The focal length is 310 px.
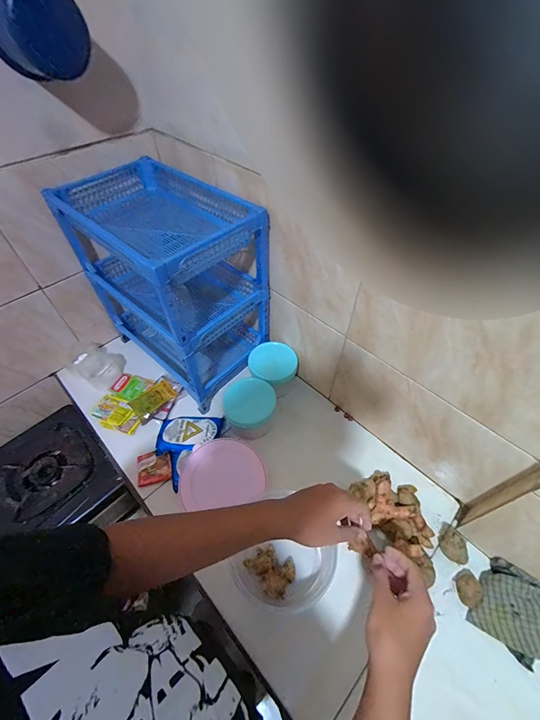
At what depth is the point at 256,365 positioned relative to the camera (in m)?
0.827

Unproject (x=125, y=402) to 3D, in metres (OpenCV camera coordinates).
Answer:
(-0.389, 0.115, 0.840)

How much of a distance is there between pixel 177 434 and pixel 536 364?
0.693m

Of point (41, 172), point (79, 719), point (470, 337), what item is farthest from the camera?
point (41, 172)

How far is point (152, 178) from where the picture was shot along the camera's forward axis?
0.778 meters

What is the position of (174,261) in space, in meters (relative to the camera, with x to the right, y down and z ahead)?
(-0.260, -0.269, 0.854)

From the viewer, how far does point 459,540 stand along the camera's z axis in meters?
0.605

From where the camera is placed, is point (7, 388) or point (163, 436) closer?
point (163, 436)

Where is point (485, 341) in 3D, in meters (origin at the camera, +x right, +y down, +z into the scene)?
(0.311, -0.026, 0.450)

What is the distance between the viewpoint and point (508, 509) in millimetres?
519

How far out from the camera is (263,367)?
822mm

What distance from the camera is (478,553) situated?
0.650 m

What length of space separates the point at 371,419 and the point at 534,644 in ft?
1.484

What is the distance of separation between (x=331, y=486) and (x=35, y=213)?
32.23 inches

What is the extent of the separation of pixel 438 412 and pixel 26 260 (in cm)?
94.9

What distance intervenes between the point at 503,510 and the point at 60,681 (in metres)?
0.622

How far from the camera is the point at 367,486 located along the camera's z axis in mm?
685

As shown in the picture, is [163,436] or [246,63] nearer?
[163,436]

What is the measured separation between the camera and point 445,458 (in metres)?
0.664

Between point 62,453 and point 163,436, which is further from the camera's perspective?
point 62,453

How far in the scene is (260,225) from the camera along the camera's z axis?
2.017 feet

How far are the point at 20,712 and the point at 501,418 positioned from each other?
2.030ft

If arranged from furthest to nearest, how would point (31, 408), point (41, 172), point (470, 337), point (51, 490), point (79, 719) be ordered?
point (31, 408) → point (51, 490) → point (41, 172) → point (470, 337) → point (79, 719)
